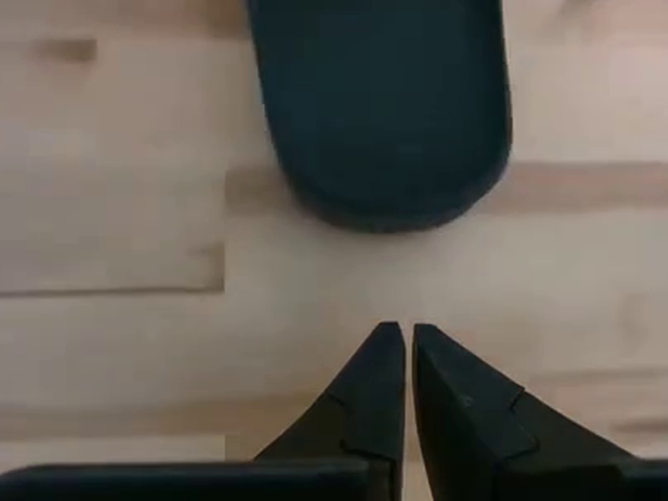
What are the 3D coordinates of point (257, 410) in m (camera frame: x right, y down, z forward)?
(-0.024, 0.051, 0.173)

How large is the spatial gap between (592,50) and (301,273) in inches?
5.26

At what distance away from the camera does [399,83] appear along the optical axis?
0.17 meters

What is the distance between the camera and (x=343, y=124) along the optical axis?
0.17m

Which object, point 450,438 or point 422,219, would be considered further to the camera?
point 422,219

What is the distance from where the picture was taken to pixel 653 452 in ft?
0.56

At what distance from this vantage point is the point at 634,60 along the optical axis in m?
0.19

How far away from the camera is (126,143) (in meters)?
0.18

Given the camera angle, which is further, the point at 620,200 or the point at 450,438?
the point at 620,200

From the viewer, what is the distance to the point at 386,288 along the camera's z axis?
7.03 inches

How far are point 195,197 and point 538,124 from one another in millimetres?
122

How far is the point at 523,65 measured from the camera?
7.48 inches

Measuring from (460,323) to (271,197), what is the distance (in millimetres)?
76

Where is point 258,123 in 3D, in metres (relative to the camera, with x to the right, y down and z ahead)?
(-0.025, -0.043, 0.186)

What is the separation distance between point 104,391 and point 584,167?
17.8cm

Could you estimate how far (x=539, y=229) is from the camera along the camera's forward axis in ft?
0.60

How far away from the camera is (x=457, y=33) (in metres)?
0.17

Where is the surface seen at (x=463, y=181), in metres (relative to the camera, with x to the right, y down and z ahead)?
(0.040, -0.021, 0.162)

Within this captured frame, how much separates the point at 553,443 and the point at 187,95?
166 millimetres

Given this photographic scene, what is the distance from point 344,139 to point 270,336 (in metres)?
0.07
